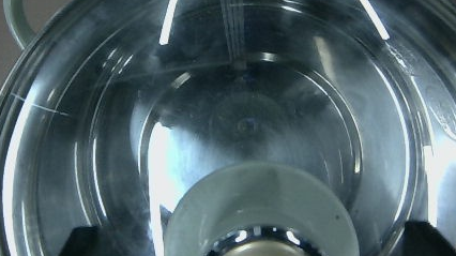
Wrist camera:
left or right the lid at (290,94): right
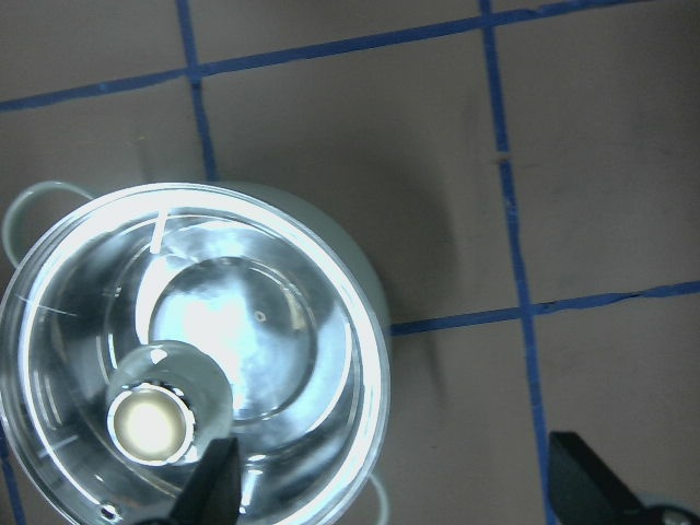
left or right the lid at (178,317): left
